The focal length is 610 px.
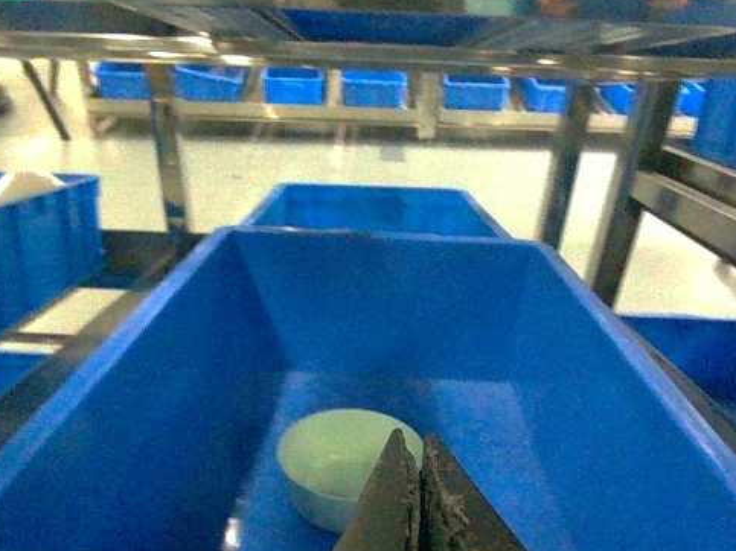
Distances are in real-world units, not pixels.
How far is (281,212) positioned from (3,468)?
0.752 metres

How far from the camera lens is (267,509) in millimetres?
492

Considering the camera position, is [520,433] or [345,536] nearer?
[345,536]

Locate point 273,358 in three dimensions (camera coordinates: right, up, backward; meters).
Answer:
(-0.109, -0.097, -0.702)

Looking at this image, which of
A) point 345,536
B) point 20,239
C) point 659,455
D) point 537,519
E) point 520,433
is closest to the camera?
point 345,536

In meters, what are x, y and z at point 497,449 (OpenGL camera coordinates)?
(0.127, -0.172, -0.591)

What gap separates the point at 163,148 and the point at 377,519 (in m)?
0.999

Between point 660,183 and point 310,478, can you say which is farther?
point 660,183

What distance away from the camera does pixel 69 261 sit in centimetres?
94.9

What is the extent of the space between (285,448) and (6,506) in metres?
0.261

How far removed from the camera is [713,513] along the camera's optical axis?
29.8 centimetres

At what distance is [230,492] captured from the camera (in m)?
0.506

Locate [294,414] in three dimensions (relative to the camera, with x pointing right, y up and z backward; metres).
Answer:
(-0.076, -0.147, -0.632)

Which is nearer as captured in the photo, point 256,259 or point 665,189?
point 256,259

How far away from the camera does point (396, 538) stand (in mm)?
72

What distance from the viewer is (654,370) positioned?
1.292 feet

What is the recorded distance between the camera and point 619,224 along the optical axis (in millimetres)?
1020

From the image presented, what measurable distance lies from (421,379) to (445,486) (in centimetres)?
63.5

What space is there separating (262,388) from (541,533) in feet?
1.072

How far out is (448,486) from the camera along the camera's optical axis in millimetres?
81

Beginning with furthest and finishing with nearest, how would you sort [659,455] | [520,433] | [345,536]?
[520,433] → [659,455] → [345,536]

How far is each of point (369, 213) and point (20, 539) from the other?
0.851 meters

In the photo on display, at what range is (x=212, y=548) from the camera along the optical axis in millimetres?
444
